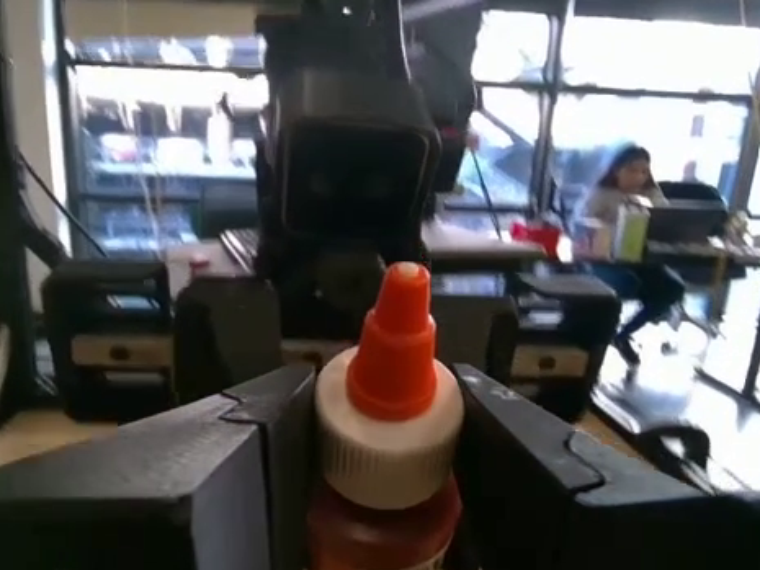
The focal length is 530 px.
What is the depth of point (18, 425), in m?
0.605
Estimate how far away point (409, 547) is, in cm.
9.1
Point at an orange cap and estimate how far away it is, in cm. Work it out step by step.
Pixel: (389, 378)
Opposite edges: (391, 267), (391, 420)
Size in the image = 420 − 267 = 153 px
Real size ≈ 2.5 cm
Depth = focal length × real size / size in the image = 530 × 2.5 / 153 = 8.7 cm
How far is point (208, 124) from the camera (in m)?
3.265
